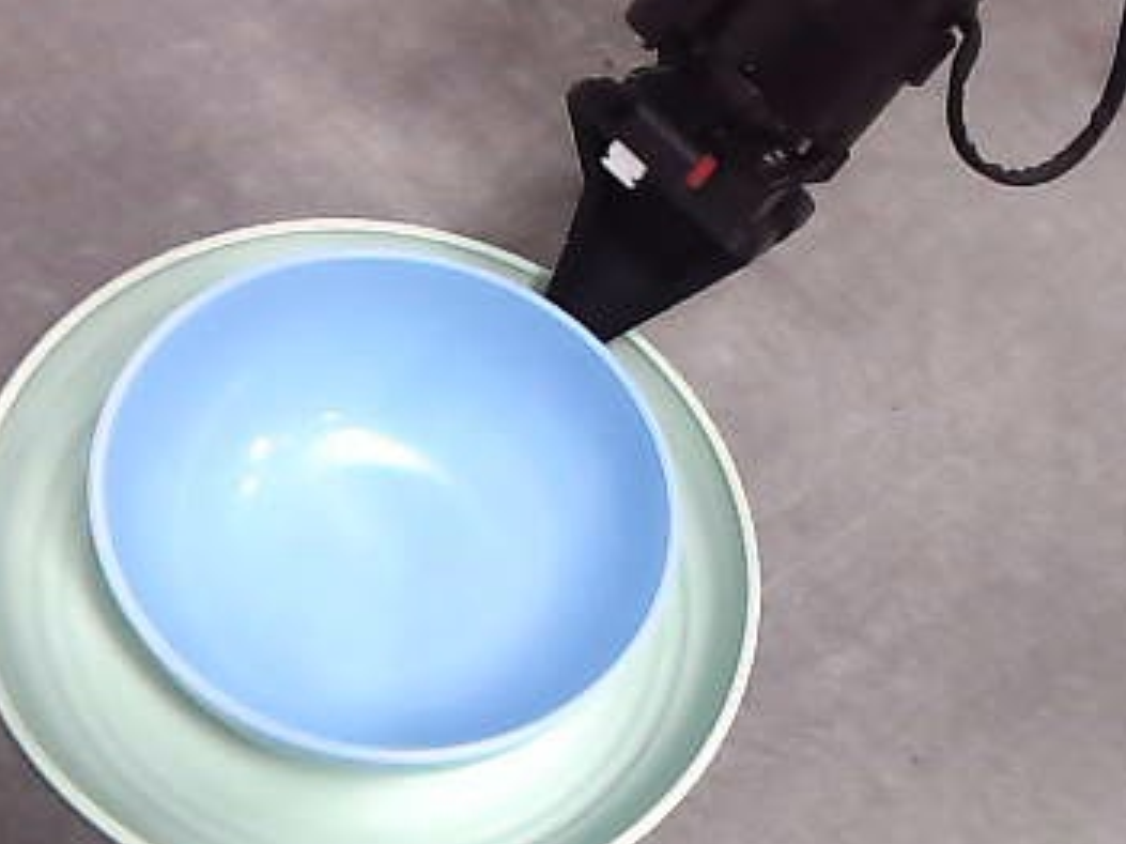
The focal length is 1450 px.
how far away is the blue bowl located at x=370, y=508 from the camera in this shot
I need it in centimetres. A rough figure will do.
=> 40 cm
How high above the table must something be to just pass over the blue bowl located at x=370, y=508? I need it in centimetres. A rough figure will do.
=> 5 cm
